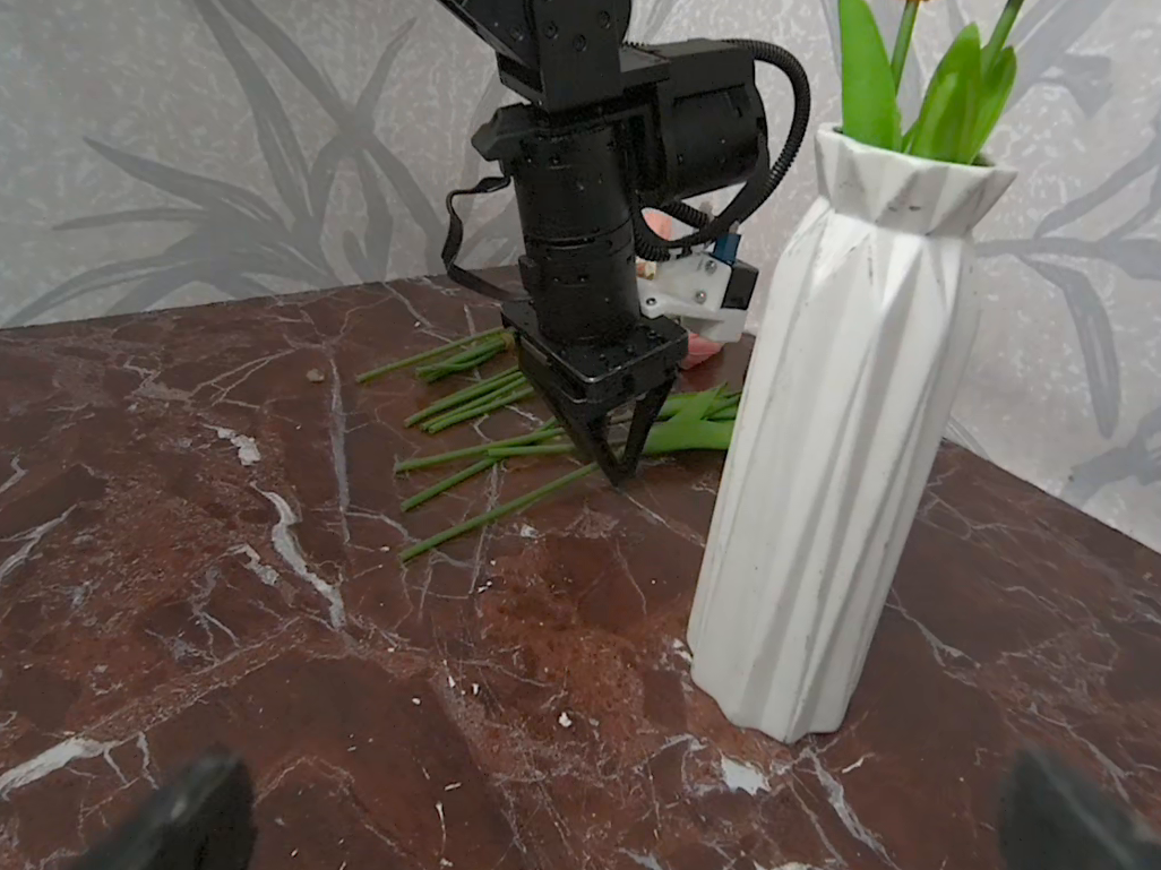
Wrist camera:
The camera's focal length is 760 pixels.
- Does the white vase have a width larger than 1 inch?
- yep
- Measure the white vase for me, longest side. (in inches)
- approx. 9.4 inches
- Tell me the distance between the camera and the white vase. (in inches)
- approx. 10.9 inches
